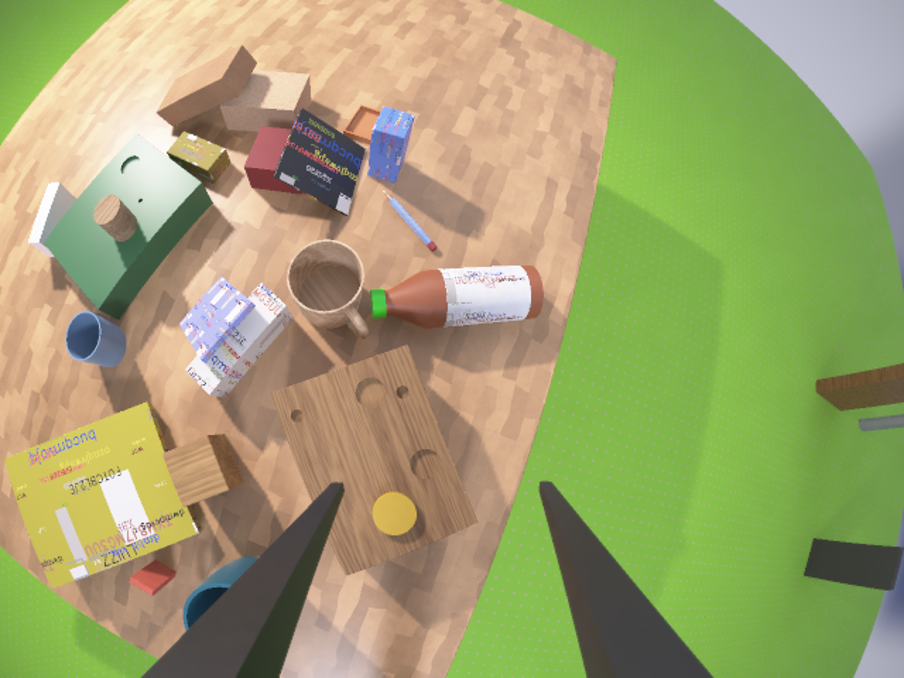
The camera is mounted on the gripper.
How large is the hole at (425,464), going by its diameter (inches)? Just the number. 1
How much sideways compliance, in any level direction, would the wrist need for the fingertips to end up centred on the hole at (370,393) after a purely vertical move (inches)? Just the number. 2
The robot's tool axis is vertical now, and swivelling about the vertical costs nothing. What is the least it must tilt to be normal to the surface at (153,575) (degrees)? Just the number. 90
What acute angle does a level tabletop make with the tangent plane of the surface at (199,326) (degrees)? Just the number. 42
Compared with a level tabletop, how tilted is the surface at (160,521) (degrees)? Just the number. 16
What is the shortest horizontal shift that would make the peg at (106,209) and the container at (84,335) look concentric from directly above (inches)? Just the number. 5
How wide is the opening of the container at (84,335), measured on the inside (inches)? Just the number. 2
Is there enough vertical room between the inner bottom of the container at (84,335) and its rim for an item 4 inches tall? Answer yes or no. No
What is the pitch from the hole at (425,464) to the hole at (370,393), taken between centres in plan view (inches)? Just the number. 3
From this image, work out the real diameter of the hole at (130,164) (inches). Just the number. 1
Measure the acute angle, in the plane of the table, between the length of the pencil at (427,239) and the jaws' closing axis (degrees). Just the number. 50
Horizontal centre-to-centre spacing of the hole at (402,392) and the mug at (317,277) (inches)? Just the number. 5
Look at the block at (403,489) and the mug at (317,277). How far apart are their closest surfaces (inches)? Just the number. 1
